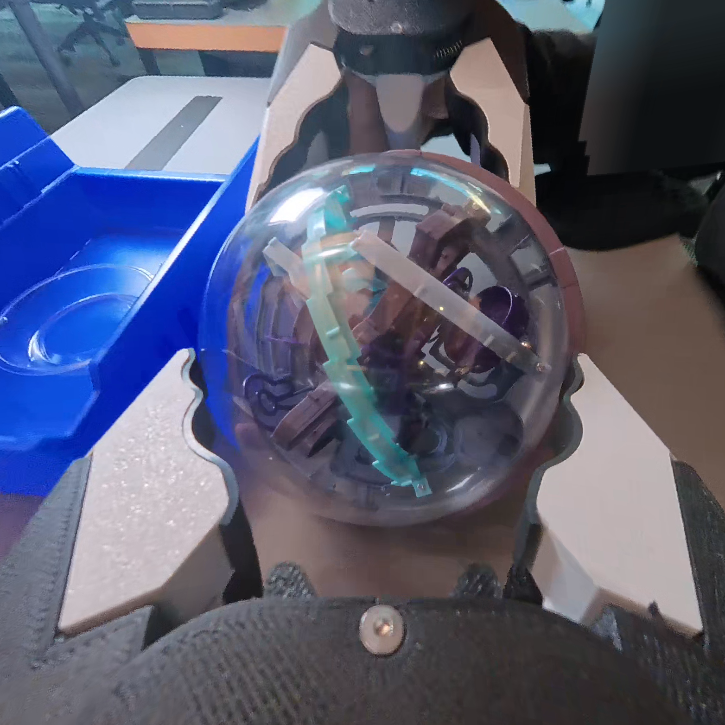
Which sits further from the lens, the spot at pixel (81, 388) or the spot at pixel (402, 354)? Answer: The spot at pixel (81, 388) is the more distant one.
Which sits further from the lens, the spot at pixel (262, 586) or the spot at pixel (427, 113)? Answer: The spot at pixel (427, 113) is the more distant one.
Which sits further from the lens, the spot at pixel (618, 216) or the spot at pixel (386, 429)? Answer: The spot at pixel (618, 216) is the more distant one.
